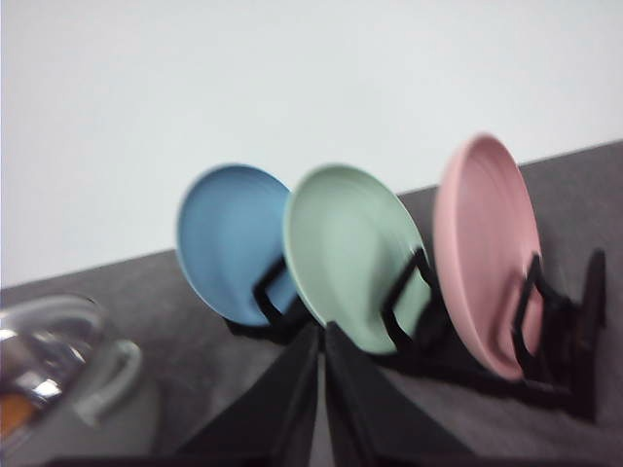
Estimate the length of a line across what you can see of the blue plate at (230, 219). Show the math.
True size ≈ 18.7 cm
Opposite edges: (221, 314), (238, 164)
Size in pixels = √((238 - 221)² + (314 - 164)²) = 151 px
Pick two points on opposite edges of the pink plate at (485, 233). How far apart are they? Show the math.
True size ≈ 18.5 cm
Opposite edges: (483, 134), (491, 369)
Size in pixels = √((491 - 483)² + (369 - 134)²) = 235 px
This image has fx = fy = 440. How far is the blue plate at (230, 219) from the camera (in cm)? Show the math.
Depth = focal length · true size / size in pixels = 440 · 18.7 / 151 = 54.5 cm
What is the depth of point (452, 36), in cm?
65.4
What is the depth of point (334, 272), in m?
0.452
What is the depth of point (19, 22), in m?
0.700
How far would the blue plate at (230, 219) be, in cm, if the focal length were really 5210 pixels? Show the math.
Depth = focal length · true size / size in pixels = 5210 · 18.7 / 151 = 645.2 cm
